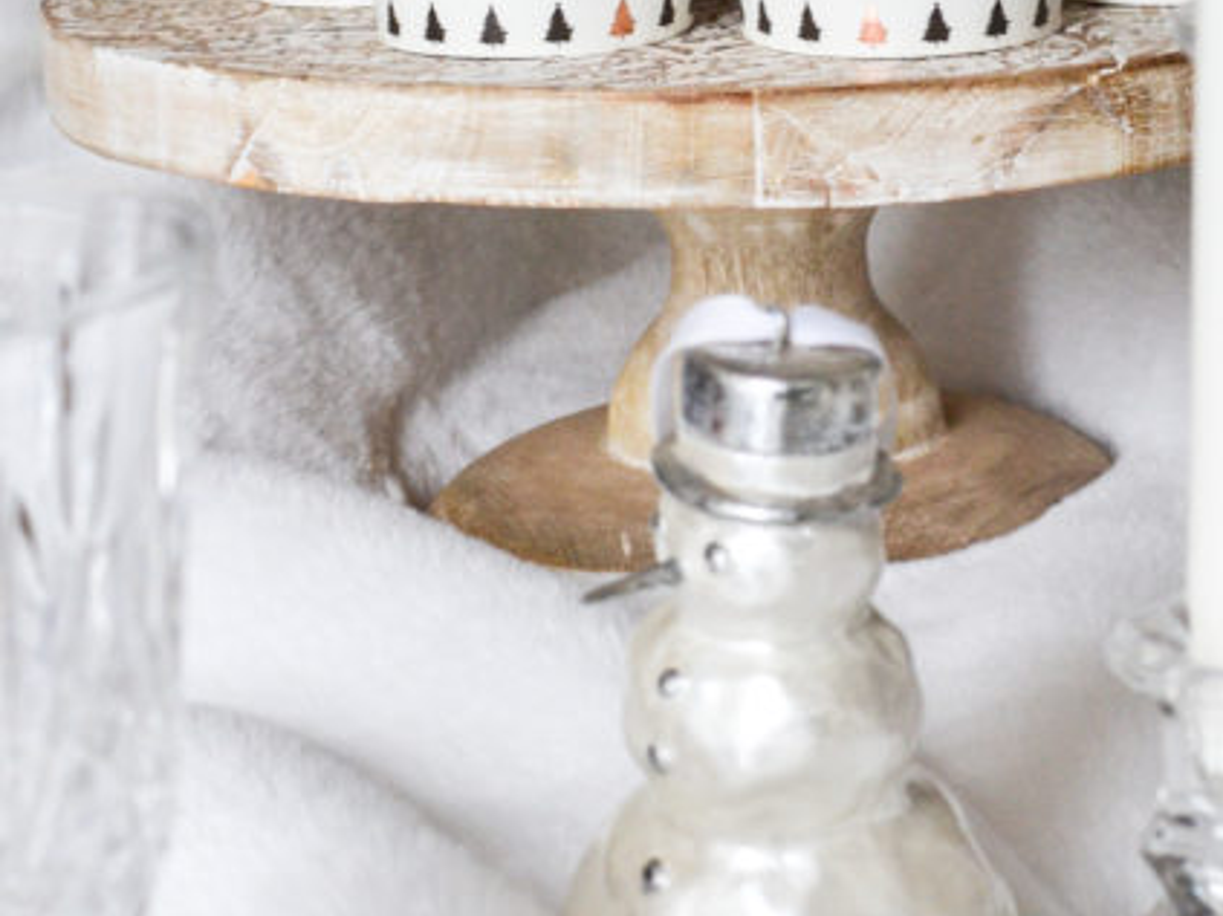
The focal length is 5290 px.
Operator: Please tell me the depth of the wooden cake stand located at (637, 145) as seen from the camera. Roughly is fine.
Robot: ~104 centimeters
